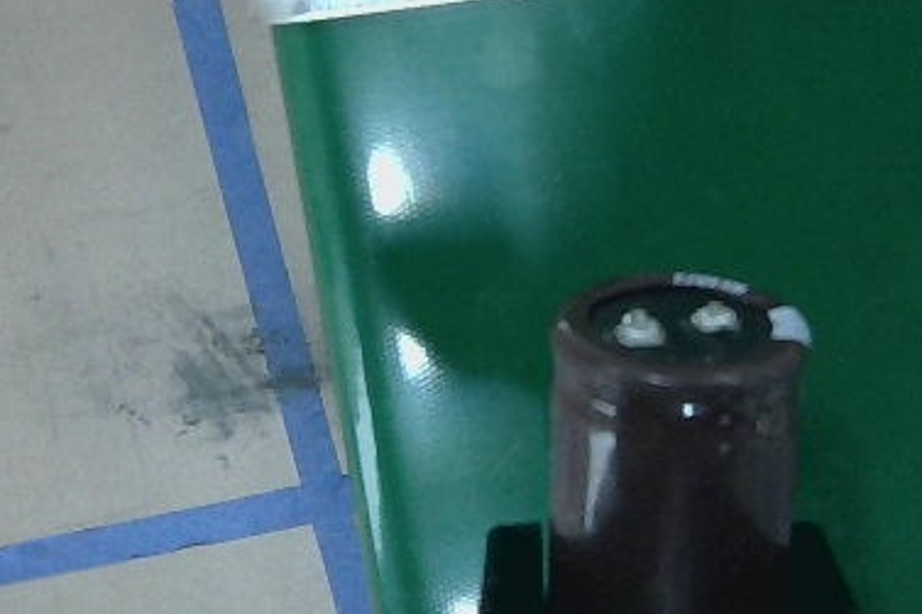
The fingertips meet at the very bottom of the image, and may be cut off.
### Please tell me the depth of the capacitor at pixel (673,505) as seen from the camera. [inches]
around 5.2 in

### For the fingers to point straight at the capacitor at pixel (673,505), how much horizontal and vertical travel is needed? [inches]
0.0 in to the right and 0.9 in up

